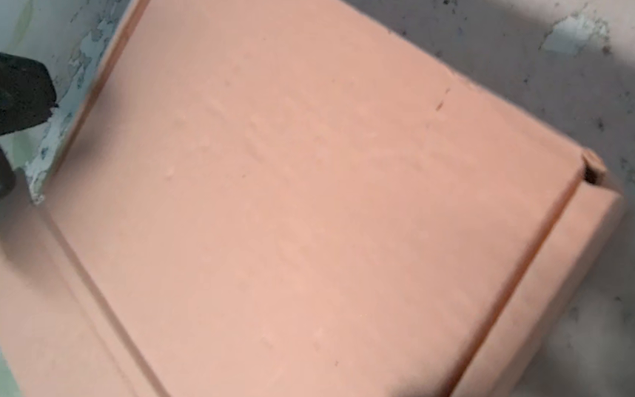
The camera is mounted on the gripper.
(1) Need to know the nearer one: the side wall near [539, 298] or the spot at pixel [177, 87].
Solution: The side wall near [539, 298].
(2) State how much farther from the camera the spot at pixel [2, 17] is than the spot at pixel [125, 336]. Round it. Spell it out.
Solution: Eight inches.
(3) From where the camera sits, does the spot at pixel [390, 205] lie nearer than the spot at pixel [55, 48]?
Solution: Yes.
(4) Depth ordering question: the spot at pixel [435, 123] in front of the spot at pixel [58, 32] relative to the camera?
Solution: Yes.
